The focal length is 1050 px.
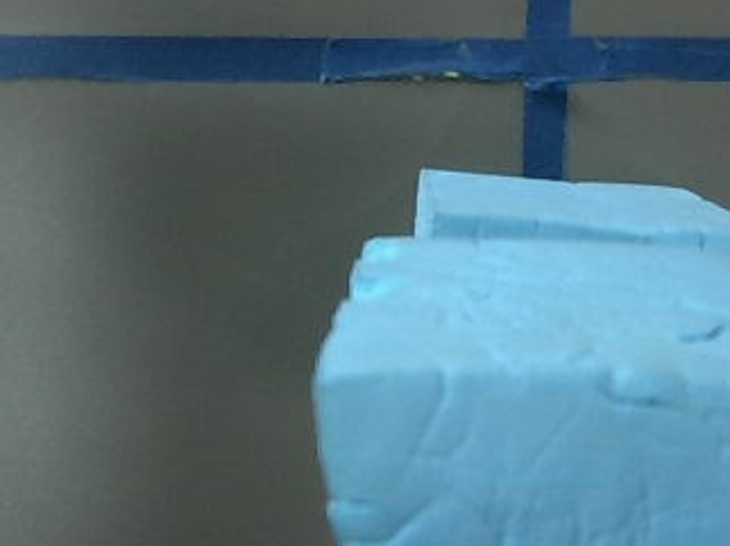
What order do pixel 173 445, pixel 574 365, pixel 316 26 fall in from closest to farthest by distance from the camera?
pixel 574 365, pixel 316 26, pixel 173 445

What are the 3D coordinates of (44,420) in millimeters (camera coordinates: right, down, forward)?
(-73, 33, 254)

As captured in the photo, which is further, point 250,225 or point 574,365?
point 250,225

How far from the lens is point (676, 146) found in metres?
0.232

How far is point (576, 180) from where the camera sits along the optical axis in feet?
0.772

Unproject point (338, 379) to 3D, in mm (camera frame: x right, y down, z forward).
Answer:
(-3, 11, 115)

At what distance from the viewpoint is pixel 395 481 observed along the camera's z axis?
0.386 ft

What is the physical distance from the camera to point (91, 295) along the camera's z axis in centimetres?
24.7

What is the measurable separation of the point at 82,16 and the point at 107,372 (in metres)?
0.080

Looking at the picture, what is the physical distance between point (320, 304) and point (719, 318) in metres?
0.129

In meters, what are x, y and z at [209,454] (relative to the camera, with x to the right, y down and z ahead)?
(-0.036, 0.042, 0.254)

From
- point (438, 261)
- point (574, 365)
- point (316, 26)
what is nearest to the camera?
point (574, 365)

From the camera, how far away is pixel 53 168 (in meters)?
0.241

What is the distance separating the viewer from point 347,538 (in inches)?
4.71

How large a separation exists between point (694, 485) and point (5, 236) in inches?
6.97

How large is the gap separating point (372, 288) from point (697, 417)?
4.3 cm

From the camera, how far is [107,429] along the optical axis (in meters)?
0.254

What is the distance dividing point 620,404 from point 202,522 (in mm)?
163

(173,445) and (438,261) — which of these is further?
(173,445)

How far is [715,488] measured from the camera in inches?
4.53

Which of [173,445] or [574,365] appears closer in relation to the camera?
[574,365]

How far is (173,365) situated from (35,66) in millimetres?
73

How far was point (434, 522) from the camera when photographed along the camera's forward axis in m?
0.119
